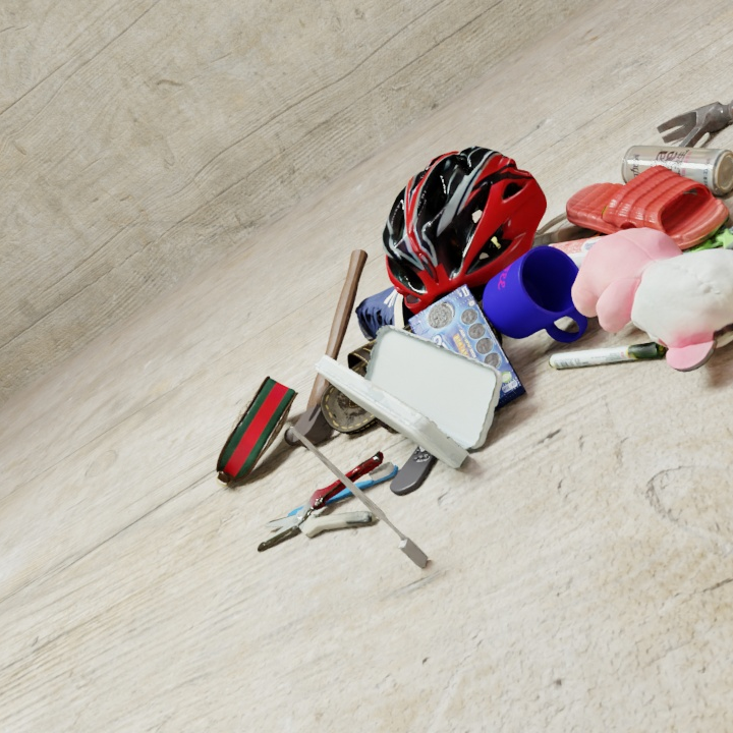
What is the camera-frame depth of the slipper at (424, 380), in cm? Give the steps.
Edges: (367, 359), (495, 413)
Actual size across the view ~ 16.9 cm
Apparent size = sqrt((495 - 367)**2 + (413 - 359)**2) = 139 px
Focal length ~ 930 px
Distance from the camera = focal length * actual size / apparent size = 930 * 16.9 / 139 = 113.1 cm
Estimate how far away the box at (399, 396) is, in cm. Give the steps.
Edges: (321, 357), (467, 454)
Actual size across the view ~ 19.0 cm
Apparent size = sqrt((467 - 321)**2 + (454 - 357)**2) = 175 px
Distance from the camera = focal length * actual size / apparent size = 930 * 19.0 / 175 = 101.0 cm
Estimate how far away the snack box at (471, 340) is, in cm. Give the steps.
Edges: (436, 301), (500, 407)
Actual size across the view ~ 13.8 cm
Apparent size = sqrt((500 - 436)**2 + (407 - 301)**2) = 124 px
Distance from the camera = focal length * actual size / apparent size = 930 * 13.8 / 124 = 103.5 cm
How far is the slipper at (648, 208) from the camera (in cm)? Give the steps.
Edges: (580, 189), (727, 218)
Actual size across the view ~ 17.8 cm
Apparent size = sqrt((727 - 580)**2 + (218 - 189)**2) = 150 px
Distance from the camera = focal length * actual size / apparent size = 930 * 17.8 / 150 = 110.4 cm
